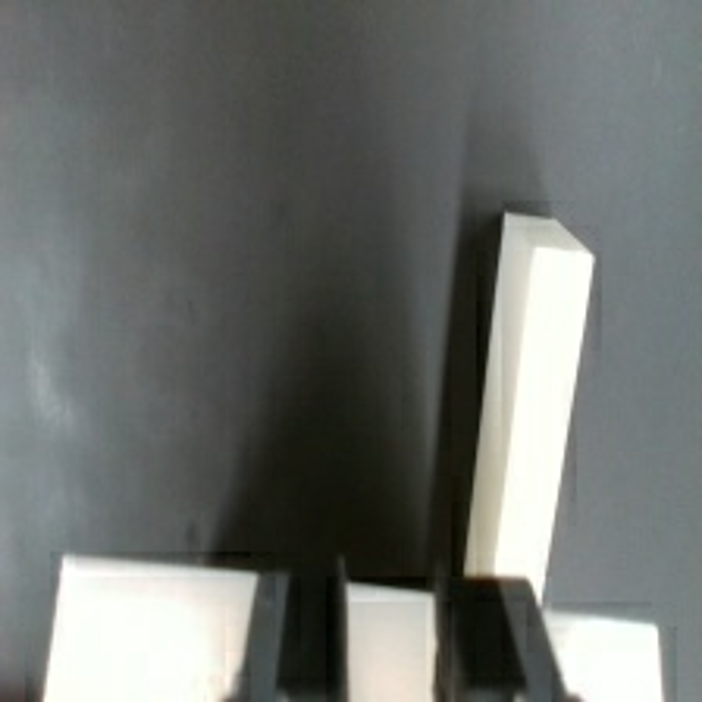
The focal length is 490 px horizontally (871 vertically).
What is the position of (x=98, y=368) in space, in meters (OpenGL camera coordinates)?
(-0.101, -0.005, -0.195)

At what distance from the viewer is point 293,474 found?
0.210 metres

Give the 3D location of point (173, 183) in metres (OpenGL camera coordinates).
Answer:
(-0.067, 0.034, -0.182)

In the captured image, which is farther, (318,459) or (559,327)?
(318,459)

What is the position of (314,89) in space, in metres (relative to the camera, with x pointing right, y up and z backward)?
(-0.015, 0.052, -0.179)

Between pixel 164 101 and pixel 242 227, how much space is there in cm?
3.6

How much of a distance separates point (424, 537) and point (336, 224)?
3.51 inches

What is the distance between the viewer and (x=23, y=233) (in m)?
0.182

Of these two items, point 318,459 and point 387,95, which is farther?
point 318,459

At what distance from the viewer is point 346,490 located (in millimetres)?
213

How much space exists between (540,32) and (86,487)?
0.204 meters

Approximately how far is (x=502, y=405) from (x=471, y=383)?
0.021m

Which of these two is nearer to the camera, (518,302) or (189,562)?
(518,302)

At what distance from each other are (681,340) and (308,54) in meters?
0.168

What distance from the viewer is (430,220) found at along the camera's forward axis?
19.2 cm

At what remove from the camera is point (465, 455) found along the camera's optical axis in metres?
0.214

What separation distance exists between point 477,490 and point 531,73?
9.6 centimetres

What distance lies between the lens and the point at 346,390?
20.3 cm

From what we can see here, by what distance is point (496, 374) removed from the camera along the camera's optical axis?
0.195 metres

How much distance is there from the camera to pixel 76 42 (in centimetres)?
17.0

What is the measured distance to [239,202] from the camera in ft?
0.608
